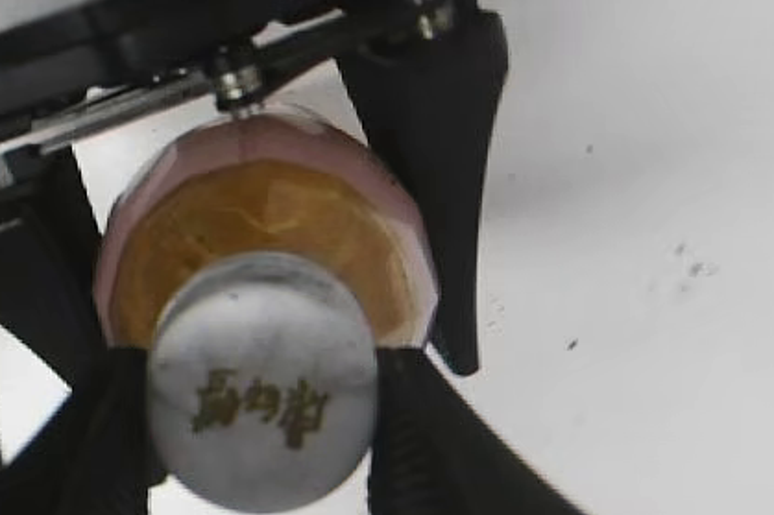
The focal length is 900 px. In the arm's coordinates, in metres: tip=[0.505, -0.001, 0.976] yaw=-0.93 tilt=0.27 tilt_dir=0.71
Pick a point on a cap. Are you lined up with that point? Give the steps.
Cap: pixel (259, 407)
Spot straight below the gripper: (263, 417)
Offset right in the image ≈ -0.001 m
Offset up in the image ≈ 0.006 m
Image right, in the arm's axes = (cos(yaw), sin(yaw)) = (cos(-0.93), sin(-0.93)) = (0.598, -0.802)
Image up, in the arm's axes = (-sin(yaw), cos(yaw)) = (0.802, 0.598)
Move = offset right · image right + offset up · image up = -0.001 · (0.598, -0.802) + 0.006 · (0.802, 0.598) = (0.004, 0.004) m
Target = tip + move = (0.505, -0.001) + (0.004, 0.004) = (0.509, 0.003) m
Length of the move = √(0.004² + 0.004²) = 0.006 m
Lined up (within 0.02 m)? 0.006 < 0.02, so yes
